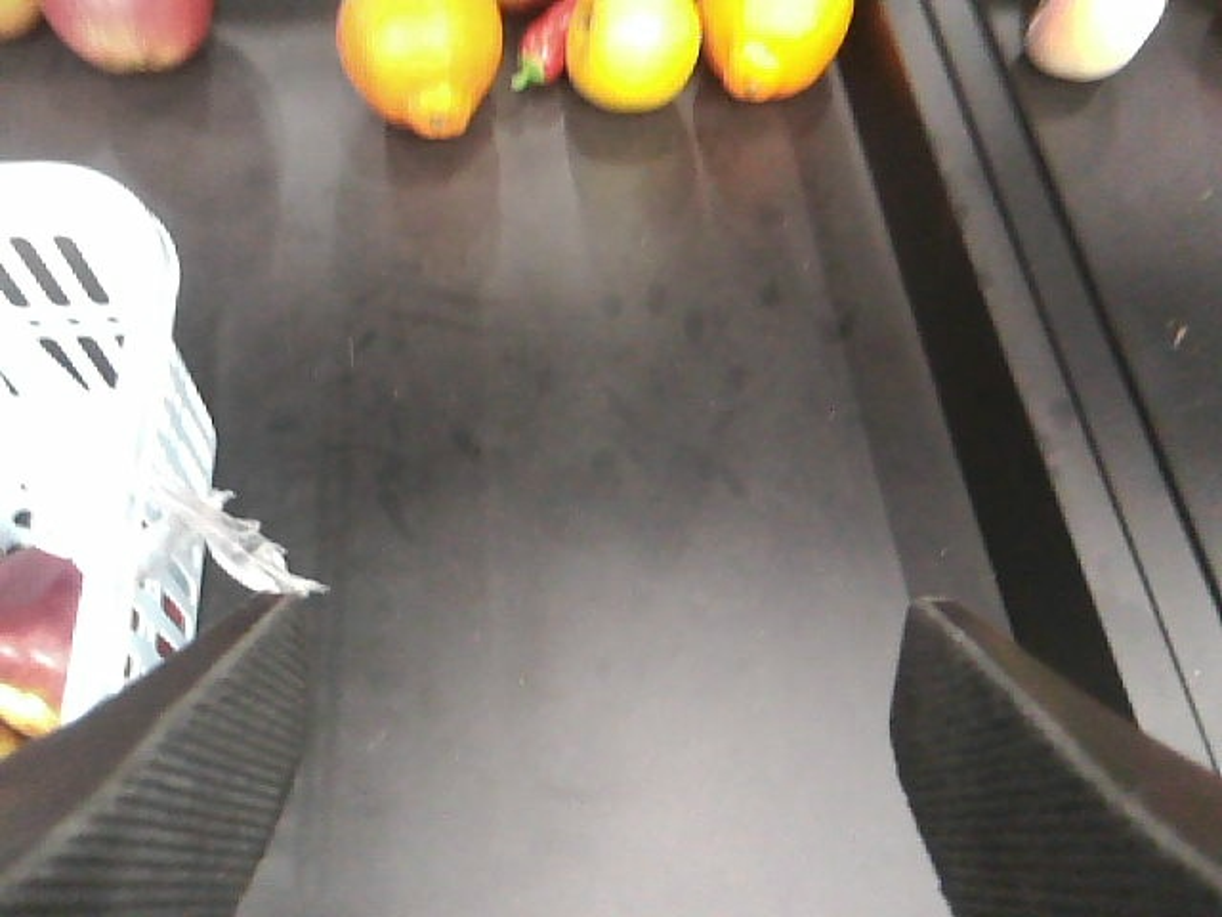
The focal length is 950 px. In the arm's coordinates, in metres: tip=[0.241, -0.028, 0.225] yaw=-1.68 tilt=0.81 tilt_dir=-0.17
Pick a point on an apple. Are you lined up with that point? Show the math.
Apple: pixel (37, 640)
Spot straight below the gripper: (550, 807)
Error right in the image ≈ -0.189 m
Error up in the image ≈ 0.049 m
Image right, in the arm's axes = (cos(yaw), sin(yaw)) = (cos(-1.68), sin(-1.68)) = (-0.109, -0.994)
Image up, in the arm's axes = (-sin(yaw), cos(yaw)) = (0.994, -0.109)
Move = error right × image right + error up × image up = -0.189 × (-0.109, -0.994) + 0.049 × (0.994, -0.109) = (0.069, 0.183) m
Target = tip + move = (0.241, -0.028) + (0.069, 0.183) = (0.310, 0.155) m
Distance to move = √(0.069² + 0.183²) = 0.196 m
Lined up (within 0.02 m)? 0.196 ≥ 0.02, so no
